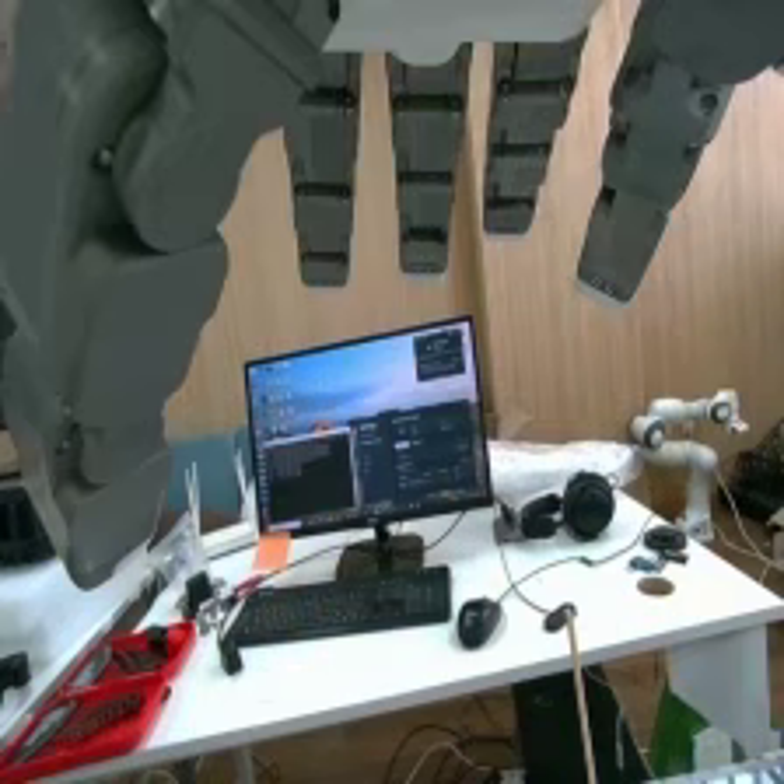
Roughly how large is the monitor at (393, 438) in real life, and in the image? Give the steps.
True span ≈ 51.6 cm
Edge pixels: (255, 453), (481, 429)
Span in the image = √((481 − 255)² + (453 − 429)²) = 227 px
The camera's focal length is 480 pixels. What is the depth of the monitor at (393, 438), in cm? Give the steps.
Distance = focal length × true span / span in the image = 480 × 51.6 / 227 = 109.1 cm
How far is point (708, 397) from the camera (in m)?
2.756
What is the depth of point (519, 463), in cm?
115.2
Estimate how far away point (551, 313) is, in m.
2.596
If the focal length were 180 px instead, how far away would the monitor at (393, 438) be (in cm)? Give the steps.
Distance = focal length × true span / span in the image = 180 × 51.6 / 227 = 40.9 cm
